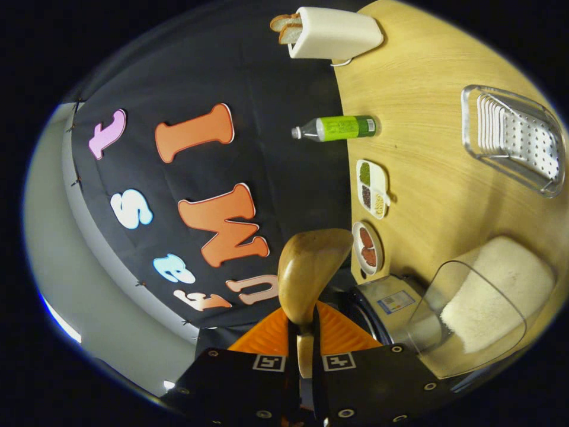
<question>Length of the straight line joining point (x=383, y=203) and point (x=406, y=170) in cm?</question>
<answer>13.1 centimeters.</answer>
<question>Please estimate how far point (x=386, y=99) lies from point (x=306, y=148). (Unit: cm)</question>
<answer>35.1 centimeters.</answer>
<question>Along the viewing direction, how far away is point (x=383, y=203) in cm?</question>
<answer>41.6 centimeters.</answer>
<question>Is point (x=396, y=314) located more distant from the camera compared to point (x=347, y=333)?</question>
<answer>Yes.</answer>
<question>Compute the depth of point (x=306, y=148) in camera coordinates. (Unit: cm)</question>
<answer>59.8 centimeters.</answer>
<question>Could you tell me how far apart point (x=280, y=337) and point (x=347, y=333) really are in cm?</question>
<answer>3.8 centimeters.</answer>
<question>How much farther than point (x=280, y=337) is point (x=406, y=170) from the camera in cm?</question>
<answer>22.1 centimeters.</answer>
